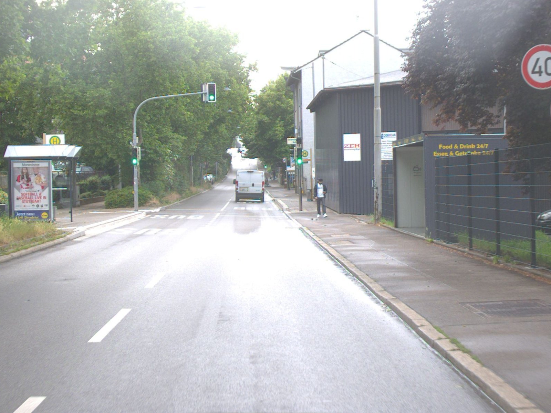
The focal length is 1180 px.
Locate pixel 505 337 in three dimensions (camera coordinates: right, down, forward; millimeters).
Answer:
(2137, 1207, 11022)

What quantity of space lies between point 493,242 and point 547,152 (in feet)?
18.5

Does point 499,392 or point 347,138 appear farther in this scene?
point 347,138

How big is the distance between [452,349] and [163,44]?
54579 mm

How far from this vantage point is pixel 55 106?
67691 millimetres

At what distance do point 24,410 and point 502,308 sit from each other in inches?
270

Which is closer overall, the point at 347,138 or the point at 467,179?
the point at 467,179

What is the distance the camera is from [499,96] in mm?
18957

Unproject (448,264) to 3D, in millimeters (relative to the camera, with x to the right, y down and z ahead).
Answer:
(2983, 994, 20359)

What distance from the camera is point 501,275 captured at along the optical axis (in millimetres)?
17458

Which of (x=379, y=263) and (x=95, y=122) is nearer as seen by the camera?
(x=379, y=263)

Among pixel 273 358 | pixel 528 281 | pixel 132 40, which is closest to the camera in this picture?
pixel 273 358

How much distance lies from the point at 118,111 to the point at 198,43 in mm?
5809

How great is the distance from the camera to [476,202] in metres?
23.1

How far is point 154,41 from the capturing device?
6421 centimetres

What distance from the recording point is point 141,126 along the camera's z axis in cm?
6739

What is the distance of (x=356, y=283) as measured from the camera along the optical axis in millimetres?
18170

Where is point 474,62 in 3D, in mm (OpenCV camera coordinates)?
(3286, -2371, 19574)

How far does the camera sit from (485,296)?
14.7m

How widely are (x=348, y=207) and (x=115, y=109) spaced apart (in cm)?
1591

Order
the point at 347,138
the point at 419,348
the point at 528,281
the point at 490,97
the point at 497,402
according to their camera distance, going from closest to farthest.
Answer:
1. the point at 497,402
2. the point at 419,348
3. the point at 528,281
4. the point at 490,97
5. the point at 347,138

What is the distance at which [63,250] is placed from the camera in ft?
86.3

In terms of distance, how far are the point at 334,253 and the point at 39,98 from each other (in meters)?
44.4
